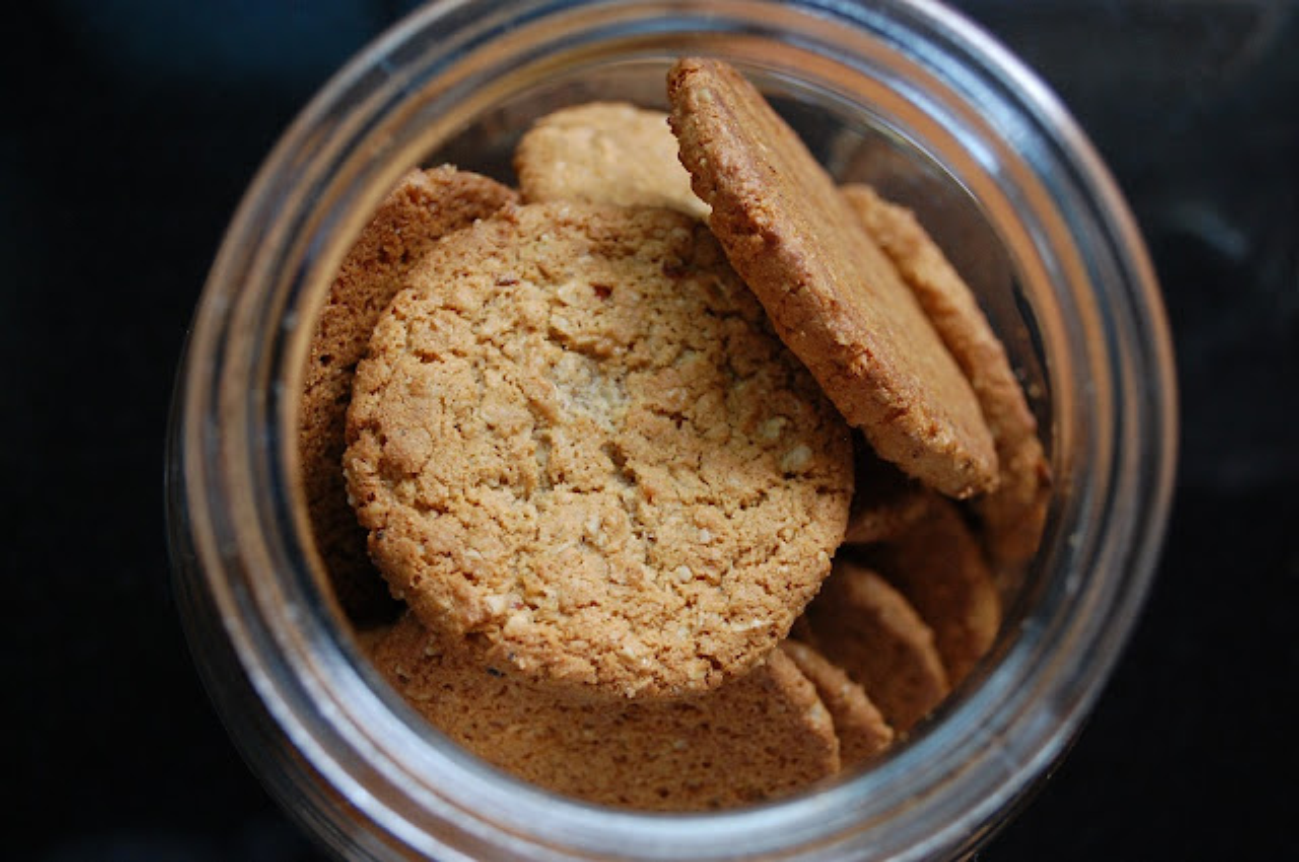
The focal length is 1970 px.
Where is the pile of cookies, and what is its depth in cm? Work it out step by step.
Location: (664, 455)
Opposite edges: (342, 266), (987, 643)
Apparent size = √((987 − 342)² + (643 − 266)²) = 747 px
Actual size ≈ 10.0 cm
Distance = focal length × actual size ÷ apparent size = 1970 × 10.0 ÷ 747 = 26.4 cm
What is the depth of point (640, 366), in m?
0.262
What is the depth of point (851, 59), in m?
0.274
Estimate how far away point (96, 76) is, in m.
0.336
